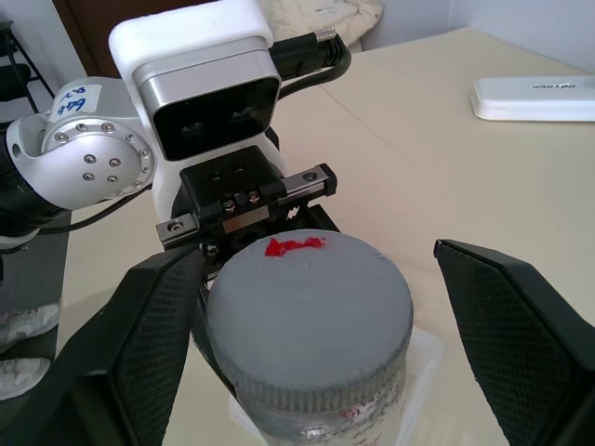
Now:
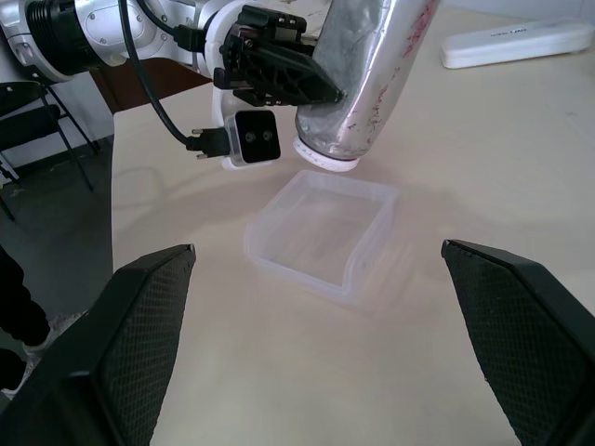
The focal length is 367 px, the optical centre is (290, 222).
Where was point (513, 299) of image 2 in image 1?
on the gripper
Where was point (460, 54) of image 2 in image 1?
[495, 104]
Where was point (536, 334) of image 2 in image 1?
on the gripper
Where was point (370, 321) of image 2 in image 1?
out of view
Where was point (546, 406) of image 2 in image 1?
on the gripper
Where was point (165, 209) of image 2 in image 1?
hidden
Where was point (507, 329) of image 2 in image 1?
on the gripper
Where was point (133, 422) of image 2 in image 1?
on the gripper
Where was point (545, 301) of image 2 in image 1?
on the gripper
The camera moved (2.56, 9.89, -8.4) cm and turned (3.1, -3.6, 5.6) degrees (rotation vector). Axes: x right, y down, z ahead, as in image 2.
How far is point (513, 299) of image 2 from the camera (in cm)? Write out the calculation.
Match in image 1: it moves with the camera, so can't triangulate
Estimated depth ≈ 7.1 cm
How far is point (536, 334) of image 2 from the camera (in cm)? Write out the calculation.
Match in image 1: it moves with the camera, so can't triangulate
Estimated depth ≈ 6.5 cm
